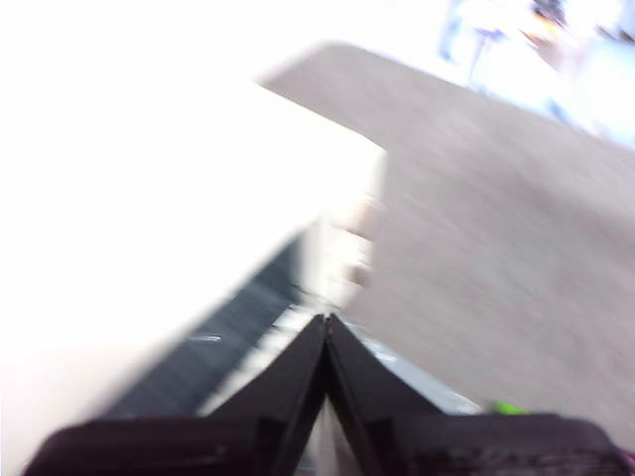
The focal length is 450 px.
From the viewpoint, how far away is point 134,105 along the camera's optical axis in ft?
1.261

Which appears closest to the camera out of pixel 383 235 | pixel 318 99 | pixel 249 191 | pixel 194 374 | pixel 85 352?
pixel 85 352

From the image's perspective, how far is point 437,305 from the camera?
1.678 ft

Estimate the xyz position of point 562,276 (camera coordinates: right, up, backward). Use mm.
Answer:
(286, -45, -547)

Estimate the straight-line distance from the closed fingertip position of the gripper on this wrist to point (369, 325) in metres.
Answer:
0.377

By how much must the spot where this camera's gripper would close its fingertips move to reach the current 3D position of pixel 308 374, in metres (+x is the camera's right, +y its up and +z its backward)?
(-0.004, 0.001, 0.030)

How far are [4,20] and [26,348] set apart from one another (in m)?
0.379

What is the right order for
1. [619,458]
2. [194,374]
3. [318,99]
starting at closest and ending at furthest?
[619,458] < [194,374] < [318,99]

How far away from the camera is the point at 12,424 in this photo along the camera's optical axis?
214 mm

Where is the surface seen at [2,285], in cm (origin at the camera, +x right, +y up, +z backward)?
(-18.8, -2.7, -26.3)

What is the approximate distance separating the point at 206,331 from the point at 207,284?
0.627 ft

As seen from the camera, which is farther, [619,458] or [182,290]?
[182,290]

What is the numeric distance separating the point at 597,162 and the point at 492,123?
168 millimetres

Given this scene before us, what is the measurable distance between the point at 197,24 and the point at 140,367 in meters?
0.547

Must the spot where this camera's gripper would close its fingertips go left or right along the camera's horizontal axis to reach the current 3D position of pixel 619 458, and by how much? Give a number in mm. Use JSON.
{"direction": "right", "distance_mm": 33}

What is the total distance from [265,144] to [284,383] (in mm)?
290

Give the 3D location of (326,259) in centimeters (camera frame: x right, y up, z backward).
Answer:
(0.2, -1.8, -38.5)

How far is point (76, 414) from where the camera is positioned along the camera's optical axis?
22.0 cm

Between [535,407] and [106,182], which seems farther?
[535,407]

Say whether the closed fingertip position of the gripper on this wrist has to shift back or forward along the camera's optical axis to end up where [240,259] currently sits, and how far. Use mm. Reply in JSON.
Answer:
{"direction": "forward", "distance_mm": 160}

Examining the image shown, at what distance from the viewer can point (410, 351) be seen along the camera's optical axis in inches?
18.64

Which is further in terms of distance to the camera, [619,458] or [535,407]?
[535,407]

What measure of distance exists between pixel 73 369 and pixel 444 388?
0.338 metres

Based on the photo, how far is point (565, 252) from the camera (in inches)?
22.55

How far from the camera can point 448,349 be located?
0.476 meters

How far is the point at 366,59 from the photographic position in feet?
2.867

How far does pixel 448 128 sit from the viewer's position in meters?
0.740
